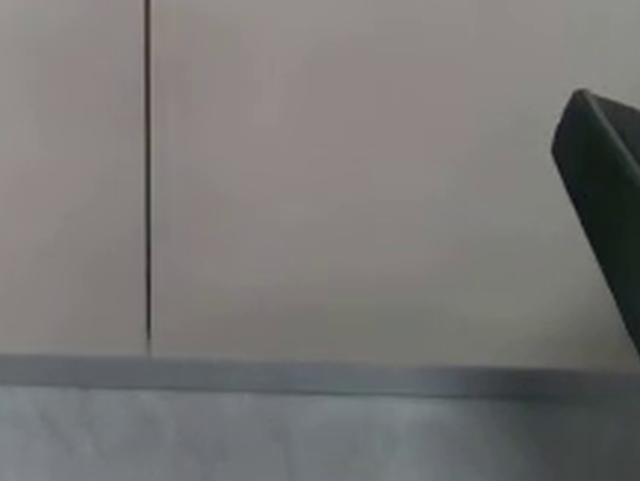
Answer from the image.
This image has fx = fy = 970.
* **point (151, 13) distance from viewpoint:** 0.544 meters.
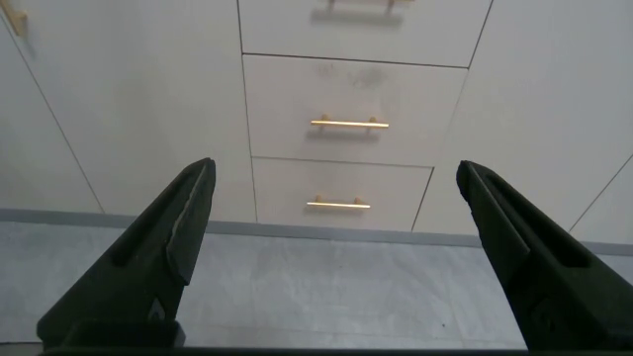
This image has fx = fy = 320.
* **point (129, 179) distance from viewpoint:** 0.772 meters.
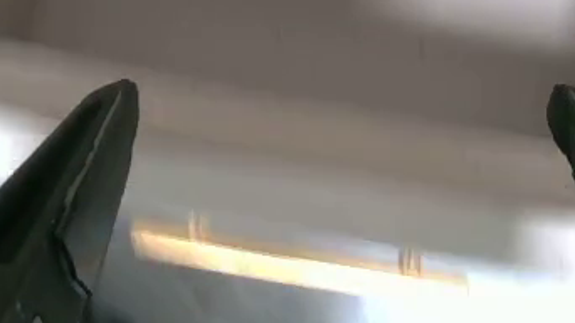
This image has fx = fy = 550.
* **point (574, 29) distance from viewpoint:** 0.321 meters.
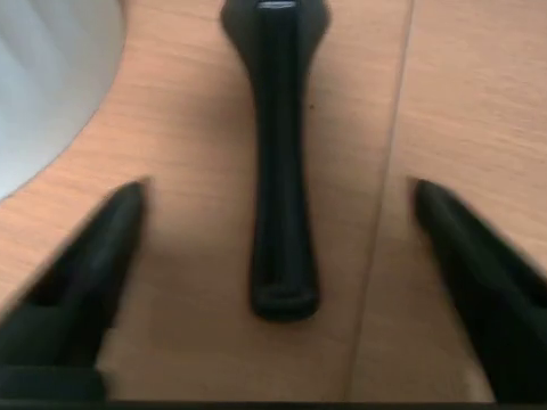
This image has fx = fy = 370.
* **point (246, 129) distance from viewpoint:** 0.141 meters.
